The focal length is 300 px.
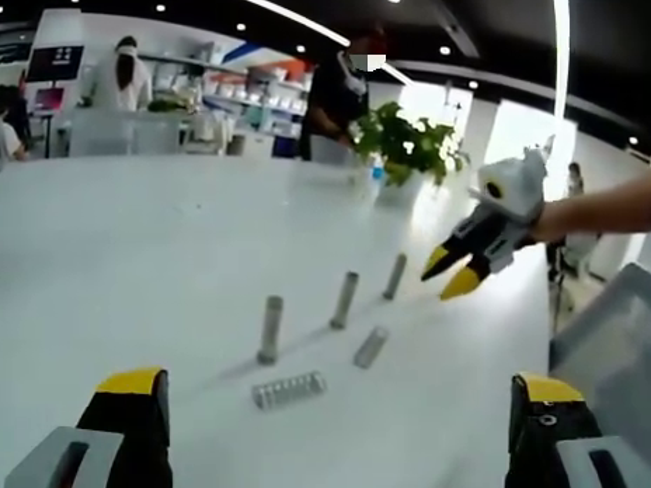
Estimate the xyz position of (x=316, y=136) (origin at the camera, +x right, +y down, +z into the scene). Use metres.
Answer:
(-0.055, -0.577, 1.530)

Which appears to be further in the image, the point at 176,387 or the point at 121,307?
the point at 121,307

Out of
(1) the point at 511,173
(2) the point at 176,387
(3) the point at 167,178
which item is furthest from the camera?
(3) the point at 167,178

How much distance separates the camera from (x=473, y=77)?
4031 millimetres

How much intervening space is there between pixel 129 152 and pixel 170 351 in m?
1.029

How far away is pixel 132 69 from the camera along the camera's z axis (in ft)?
4.761

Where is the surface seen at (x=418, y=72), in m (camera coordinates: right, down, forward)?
(1.737, -3.296, 4.799)

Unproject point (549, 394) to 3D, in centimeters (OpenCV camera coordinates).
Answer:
(7.8, 5.4, 7.3)

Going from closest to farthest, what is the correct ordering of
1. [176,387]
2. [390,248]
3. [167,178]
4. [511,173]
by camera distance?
1. [176,387]
2. [511,173]
3. [390,248]
4. [167,178]

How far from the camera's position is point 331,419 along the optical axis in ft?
0.590

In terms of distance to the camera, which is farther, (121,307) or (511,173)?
(511,173)

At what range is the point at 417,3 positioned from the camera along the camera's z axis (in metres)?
2.727

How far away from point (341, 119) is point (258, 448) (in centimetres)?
155.8

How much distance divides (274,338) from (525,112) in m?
5.262

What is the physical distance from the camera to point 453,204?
4.292ft

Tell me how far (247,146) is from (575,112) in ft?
16.036

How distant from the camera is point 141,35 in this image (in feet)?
10.099

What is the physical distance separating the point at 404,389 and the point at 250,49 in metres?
5.467

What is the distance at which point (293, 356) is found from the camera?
0.764 ft

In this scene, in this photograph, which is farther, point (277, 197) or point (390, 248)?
point (277, 197)

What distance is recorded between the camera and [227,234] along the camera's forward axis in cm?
43.4

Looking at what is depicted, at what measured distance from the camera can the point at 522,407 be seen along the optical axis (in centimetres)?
7.3

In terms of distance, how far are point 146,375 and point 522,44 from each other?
14.977 feet
